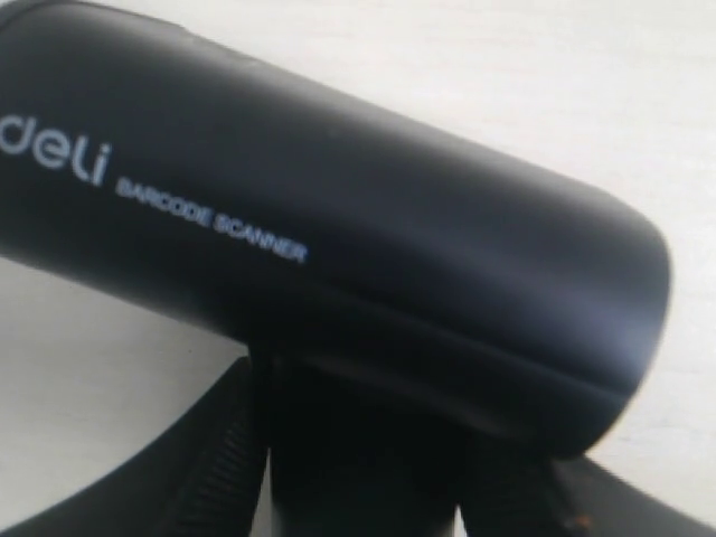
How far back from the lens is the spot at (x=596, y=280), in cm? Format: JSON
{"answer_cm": 6.8}
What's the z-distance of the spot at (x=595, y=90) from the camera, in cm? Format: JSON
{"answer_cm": 12.2}
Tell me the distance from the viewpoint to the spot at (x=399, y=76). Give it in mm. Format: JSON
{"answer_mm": 127}
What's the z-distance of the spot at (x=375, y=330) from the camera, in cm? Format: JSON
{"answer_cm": 7.0}
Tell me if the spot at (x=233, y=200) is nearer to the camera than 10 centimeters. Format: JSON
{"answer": true}
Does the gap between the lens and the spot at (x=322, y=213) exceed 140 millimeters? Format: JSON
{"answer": false}
